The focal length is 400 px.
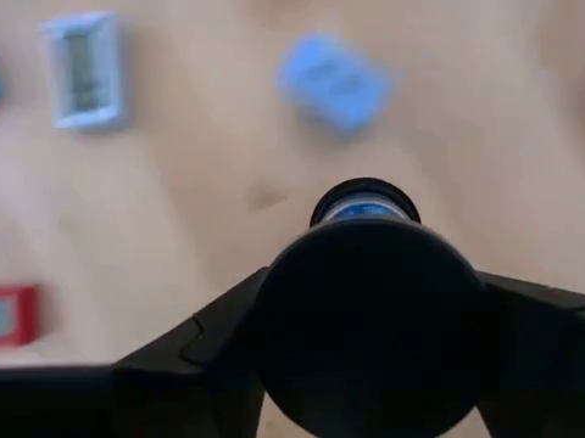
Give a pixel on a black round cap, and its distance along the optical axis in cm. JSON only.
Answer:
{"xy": [363, 303], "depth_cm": 7.5}

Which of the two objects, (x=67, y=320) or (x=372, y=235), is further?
(x=67, y=320)

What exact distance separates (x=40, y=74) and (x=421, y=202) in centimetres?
24.6

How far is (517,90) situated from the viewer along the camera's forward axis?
9.08 inches

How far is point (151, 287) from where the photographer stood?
252mm

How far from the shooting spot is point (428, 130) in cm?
23.6

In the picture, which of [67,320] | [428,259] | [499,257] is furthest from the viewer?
[67,320]

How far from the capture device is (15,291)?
25.2 cm

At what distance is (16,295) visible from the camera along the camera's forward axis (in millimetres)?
250

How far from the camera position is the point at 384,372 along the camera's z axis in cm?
7.5

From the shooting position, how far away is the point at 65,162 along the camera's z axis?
25.4 centimetres

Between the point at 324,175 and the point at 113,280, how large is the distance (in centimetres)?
14.6

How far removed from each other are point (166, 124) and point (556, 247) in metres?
0.251

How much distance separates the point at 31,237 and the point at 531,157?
1.028ft

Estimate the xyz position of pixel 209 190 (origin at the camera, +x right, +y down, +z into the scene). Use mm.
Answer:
(-50, -18, 247)

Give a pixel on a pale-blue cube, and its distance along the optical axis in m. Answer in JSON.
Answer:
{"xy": [336, 79], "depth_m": 0.234}

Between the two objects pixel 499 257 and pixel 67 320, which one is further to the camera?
pixel 67 320

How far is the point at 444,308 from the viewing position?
73 mm

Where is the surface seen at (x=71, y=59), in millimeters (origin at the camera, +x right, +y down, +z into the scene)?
(-128, -93, 239)
